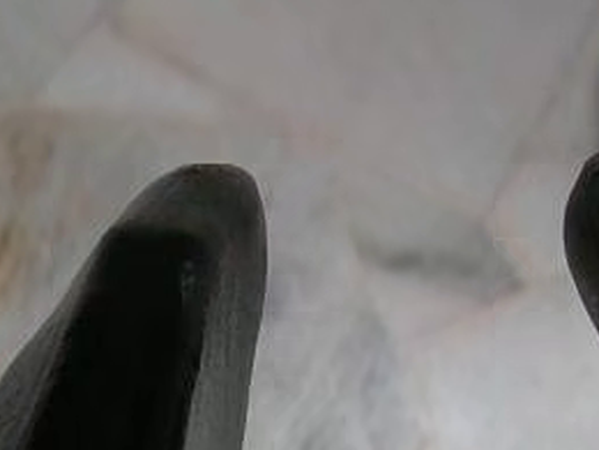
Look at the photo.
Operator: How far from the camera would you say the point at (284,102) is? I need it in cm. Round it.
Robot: 69 centimetres
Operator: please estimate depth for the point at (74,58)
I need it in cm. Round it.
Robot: 73 centimetres
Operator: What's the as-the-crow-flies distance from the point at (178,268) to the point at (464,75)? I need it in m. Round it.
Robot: 0.61 metres
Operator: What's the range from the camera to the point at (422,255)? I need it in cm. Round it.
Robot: 69 centimetres
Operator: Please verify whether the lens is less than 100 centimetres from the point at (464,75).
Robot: Yes
